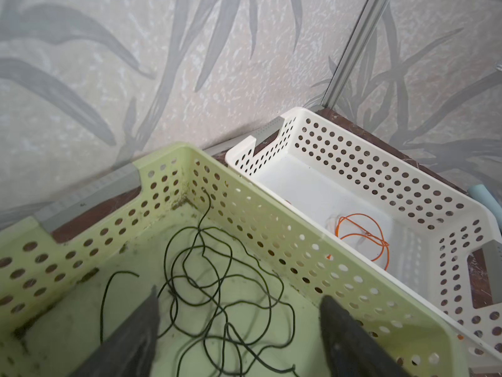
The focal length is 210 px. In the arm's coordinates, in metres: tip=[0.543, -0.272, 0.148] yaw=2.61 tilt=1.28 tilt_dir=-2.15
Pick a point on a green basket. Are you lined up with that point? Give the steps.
Green basket: pixel (19, 275)
Going straight down, the gripper lands at: (212, 362)
Error right in the image ~ -0.149 m
Error up in the image ~ 0.034 m
Image right, in the arm's axes = (cos(yaw), sin(yaw)) = (cos(2.61), sin(2.61)) = (-0.862, 0.507)
Image up, in the arm's axes = (-sin(yaw), cos(yaw)) = (-0.507, -0.862)
Move = error right * image right + error up * image up = -0.149 * (-0.862, 0.507) + 0.034 * (-0.507, -0.862) = (0.111, -0.105) m
Goal = tip + move = (0.543, -0.272) + (0.111, -0.105) = (0.654, -0.377) m
Distance to move = sqrt(0.111**2 + (-0.105)**2) = 0.153 m
Lined up (within 0.02 m)? 0.153 >= 0.02, so no
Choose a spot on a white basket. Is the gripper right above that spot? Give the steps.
White basket: pixel (321, 169)
Going straight down, the gripper lands at: (212, 362)
Error right in the image ~ 0.171 m
Error up in the image ~ 0.267 m
Image right, in the arm's axes = (cos(yaw), sin(yaw)) = (cos(2.61), sin(2.61)) = (-0.862, 0.507)
Image up, in the arm's axes = (-sin(yaw), cos(yaw)) = (-0.507, -0.862)
Move = error right * image right + error up * image up = 0.171 * (-0.862, 0.507) + 0.267 * (-0.507, -0.862) = (-0.283, -0.143) m
Goal = tip + move = (0.543, -0.272) + (-0.283, -0.143) = (0.260, -0.415) m
Distance to move = sqrt((-0.283)**2 + (-0.143)**2) = 0.317 m
Lined up (within 0.02 m)? 0.317 >= 0.02, so no
